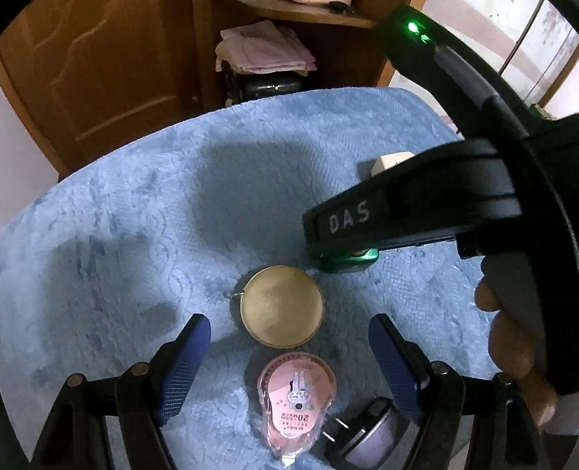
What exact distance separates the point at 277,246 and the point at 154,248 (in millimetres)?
92

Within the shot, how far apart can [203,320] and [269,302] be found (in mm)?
50

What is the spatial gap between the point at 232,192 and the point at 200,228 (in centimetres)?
3.8

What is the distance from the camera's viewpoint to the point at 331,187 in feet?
0.678

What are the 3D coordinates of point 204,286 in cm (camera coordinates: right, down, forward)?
(-5.8, 3.5, 16.0)

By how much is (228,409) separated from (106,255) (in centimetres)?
14.6

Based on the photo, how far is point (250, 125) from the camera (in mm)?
228

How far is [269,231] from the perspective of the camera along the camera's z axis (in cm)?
18.3

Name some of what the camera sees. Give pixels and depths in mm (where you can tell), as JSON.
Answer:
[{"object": "round cream-coloured tin", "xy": [282, 307], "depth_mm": 148}, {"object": "wooden cabinet", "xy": [95, 73]}, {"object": "pink correction-tape dispenser", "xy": [296, 403], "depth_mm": 122}, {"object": "dark charger plug", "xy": [362, 439], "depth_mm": 109}]

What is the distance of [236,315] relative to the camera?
155 millimetres

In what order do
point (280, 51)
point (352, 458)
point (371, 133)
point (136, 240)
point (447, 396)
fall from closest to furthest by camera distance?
1. point (447, 396)
2. point (352, 458)
3. point (136, 240)
4. point (371, 133)
5. point (280, 51)

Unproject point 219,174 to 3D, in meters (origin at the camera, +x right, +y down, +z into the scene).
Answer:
(-0.058, -0.051, 0.199)

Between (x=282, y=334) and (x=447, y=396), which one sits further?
(x=282, y=334)

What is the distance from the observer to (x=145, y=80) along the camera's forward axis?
0.776m

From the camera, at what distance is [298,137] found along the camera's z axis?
228mm

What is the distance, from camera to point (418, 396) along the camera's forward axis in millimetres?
60

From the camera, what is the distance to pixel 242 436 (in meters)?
0.120

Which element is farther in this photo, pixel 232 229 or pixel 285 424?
pixel 232 229
